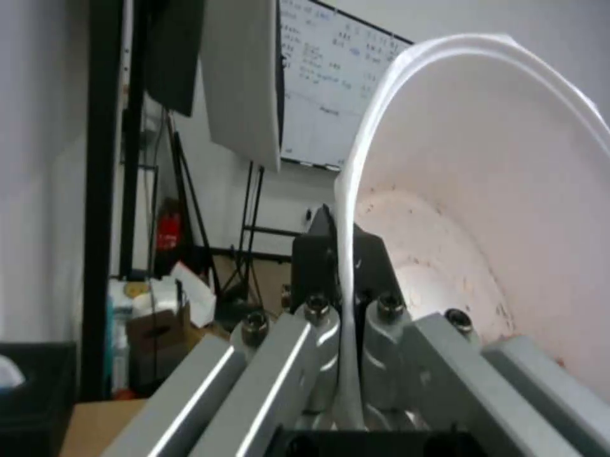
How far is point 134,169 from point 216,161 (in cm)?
177.9

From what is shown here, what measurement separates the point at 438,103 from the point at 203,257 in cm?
268.6

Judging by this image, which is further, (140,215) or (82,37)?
(140,215)

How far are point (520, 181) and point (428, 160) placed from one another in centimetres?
5.9

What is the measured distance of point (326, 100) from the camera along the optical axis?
278.6 centimetres

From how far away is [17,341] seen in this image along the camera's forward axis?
53.3 cm

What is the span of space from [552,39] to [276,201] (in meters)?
2.901

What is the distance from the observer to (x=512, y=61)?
0.165 metres

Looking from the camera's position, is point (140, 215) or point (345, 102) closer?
point (140, 215)

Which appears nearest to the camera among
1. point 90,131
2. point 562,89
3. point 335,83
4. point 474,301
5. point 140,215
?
point 562,89

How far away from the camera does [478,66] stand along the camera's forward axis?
0.551ft

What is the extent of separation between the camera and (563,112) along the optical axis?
17.2 cm

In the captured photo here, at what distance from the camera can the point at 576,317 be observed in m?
0.190

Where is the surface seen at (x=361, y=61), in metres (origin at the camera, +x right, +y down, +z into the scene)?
(0.512, -1.126, 2.757)

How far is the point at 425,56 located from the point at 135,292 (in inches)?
43.62

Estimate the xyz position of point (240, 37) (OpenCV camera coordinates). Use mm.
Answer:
(-276, -629, 1344)

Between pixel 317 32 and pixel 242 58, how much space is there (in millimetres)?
1407

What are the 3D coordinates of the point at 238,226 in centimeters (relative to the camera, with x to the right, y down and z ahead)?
(-64.1, -2.3, 304.9)

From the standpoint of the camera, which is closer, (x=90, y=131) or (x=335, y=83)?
(x=90, y=131)

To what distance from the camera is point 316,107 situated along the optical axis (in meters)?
2.779

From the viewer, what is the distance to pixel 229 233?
10.023 ft

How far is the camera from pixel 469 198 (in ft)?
0.706

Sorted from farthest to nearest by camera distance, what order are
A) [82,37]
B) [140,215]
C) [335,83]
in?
[335,83] > [140,215] > [82,37]
